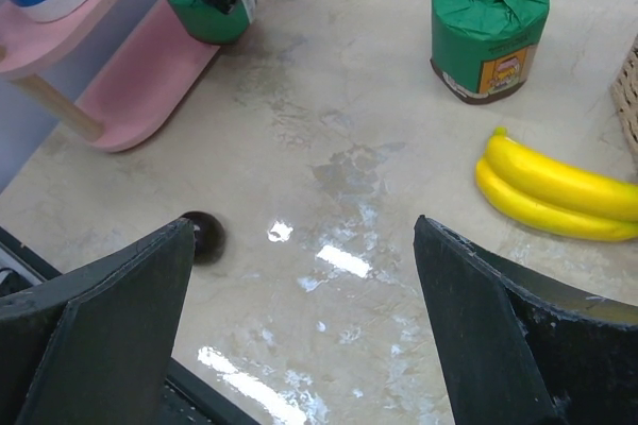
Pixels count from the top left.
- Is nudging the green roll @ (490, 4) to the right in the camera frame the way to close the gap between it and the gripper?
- no
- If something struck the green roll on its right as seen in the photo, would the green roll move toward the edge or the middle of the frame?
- the middle
